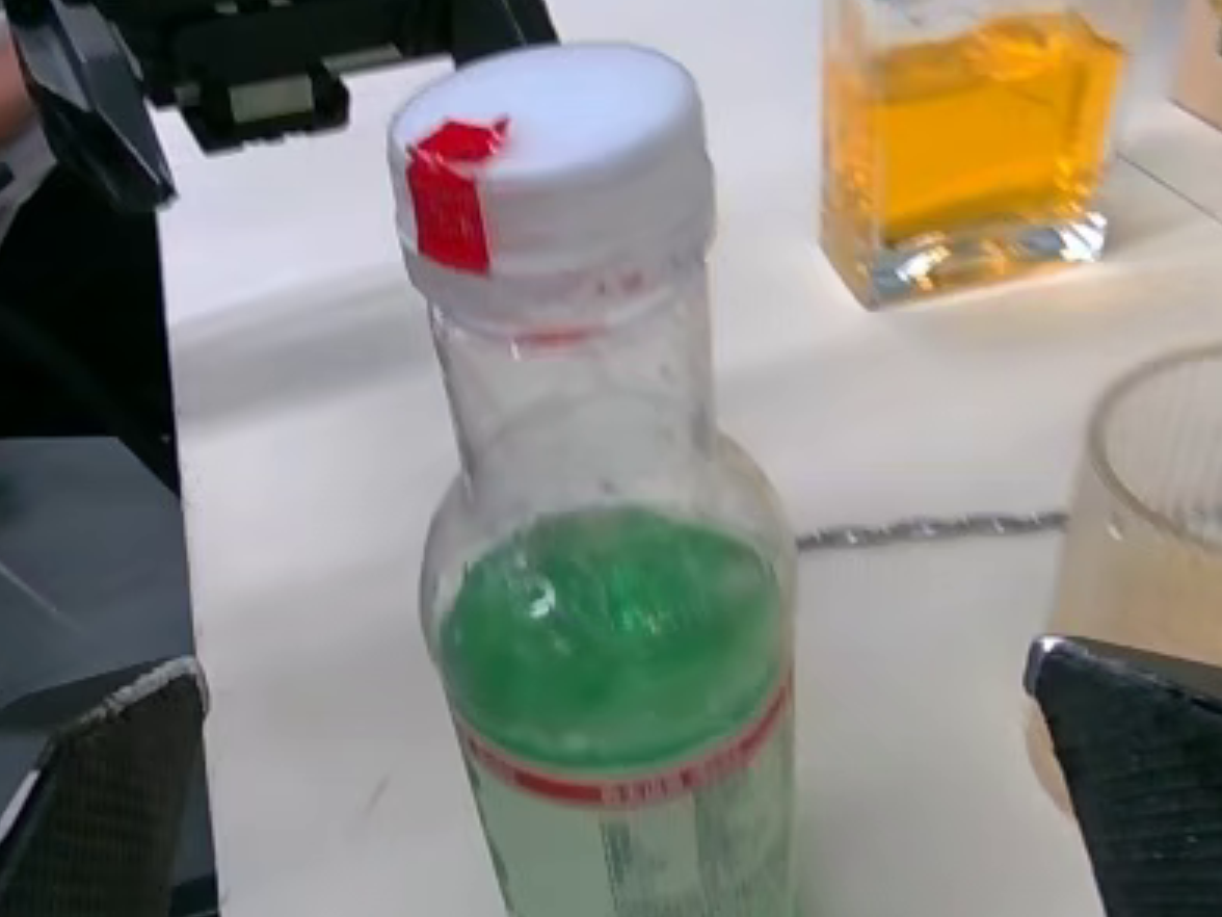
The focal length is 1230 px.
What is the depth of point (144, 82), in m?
0.278
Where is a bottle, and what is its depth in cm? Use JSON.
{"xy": [631, 768], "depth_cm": 18.8}
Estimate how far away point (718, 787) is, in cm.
19.5
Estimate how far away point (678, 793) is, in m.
0.193
